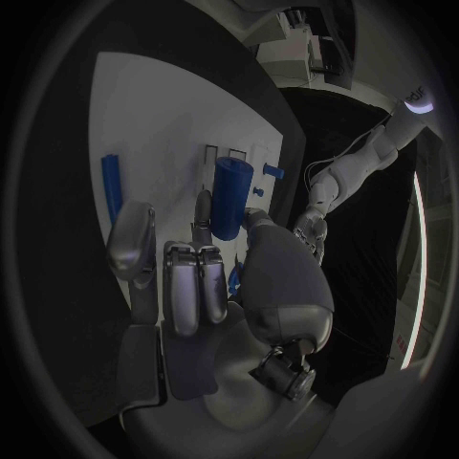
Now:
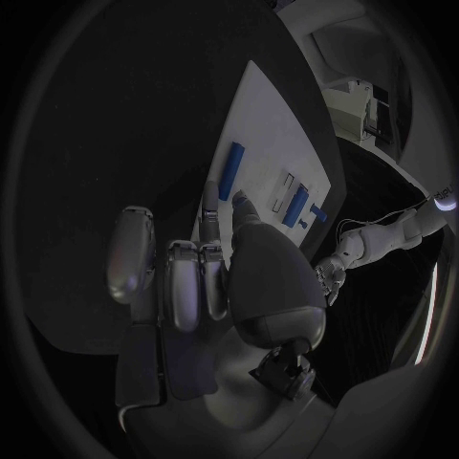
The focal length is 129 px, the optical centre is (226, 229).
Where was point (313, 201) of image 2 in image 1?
[263, 161]
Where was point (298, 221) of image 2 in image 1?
[252, 191]
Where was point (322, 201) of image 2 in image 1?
[277, 157]
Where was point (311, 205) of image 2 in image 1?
[262, 167]
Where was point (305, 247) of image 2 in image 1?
[275, 212]
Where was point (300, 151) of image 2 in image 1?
[222, 111]
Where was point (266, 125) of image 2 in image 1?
[151, 105]
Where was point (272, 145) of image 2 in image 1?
[170, 124]
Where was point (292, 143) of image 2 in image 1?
[203, 107]
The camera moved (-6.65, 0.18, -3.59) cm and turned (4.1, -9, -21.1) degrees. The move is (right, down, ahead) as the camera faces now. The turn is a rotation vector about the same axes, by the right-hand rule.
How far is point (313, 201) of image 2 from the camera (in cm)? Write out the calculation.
Same point in image 1: (263, 161)
Lens distortion: too large to triangulate
Depth: about 27.9 cm
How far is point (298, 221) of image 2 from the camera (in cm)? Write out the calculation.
Same point in image 1: (252, 191)
Lens distortion: too large to triangulate
Depth: about 28.2 cm
